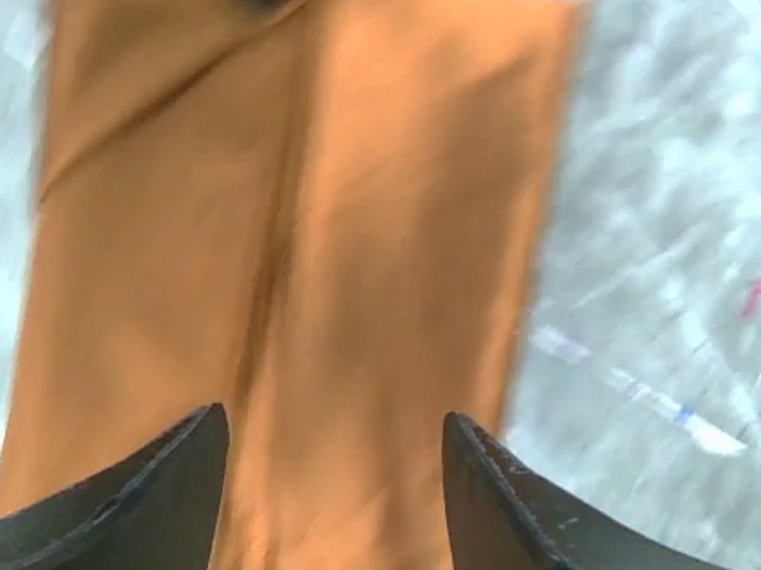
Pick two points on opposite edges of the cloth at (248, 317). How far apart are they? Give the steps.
Physical size ≈ 15.6 cm
Endpoints: (32, 279), (512, 365)
Apparent size = sqrt((512 - 32)^2 + (365 - 279)^2) = 488 px
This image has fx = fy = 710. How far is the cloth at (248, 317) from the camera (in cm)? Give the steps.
Depth = focal length * physical size / apparent size = 710 * 15.6 / 488 = 22.7 cm
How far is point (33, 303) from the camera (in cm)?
21.7
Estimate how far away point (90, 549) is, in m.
0.08
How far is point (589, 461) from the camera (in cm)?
24.6
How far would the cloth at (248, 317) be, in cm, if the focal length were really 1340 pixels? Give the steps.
Depth = focal length * physical size / apparent size = 1340 * 15.6 / 488 = 42.8 cm
